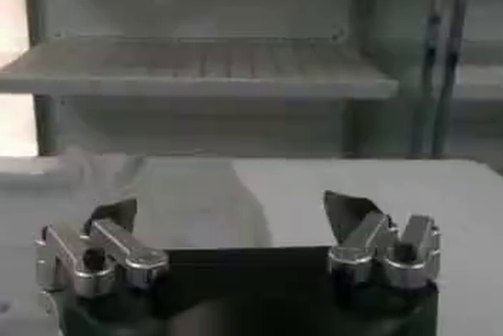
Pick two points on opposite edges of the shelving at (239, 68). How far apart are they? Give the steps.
Actual span: about 86.5 cm
Opposite edges: (7, 65), (378, 70)
Span in pixels = sqrt((378 - 7)^2 + (70 - 65)^2) = 371 px
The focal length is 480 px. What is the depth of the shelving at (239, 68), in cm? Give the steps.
Distance = focal length * actual span / span in pixels = 480 * 86.5 / 371 = 111.9 cm
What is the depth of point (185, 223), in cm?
38.6
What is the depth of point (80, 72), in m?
1.062
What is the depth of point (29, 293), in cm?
30.6
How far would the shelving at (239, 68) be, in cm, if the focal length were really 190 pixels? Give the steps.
Distance = focal length * actual span / span in pixels = 190 * 86.5 / 371 = 44.3 cm
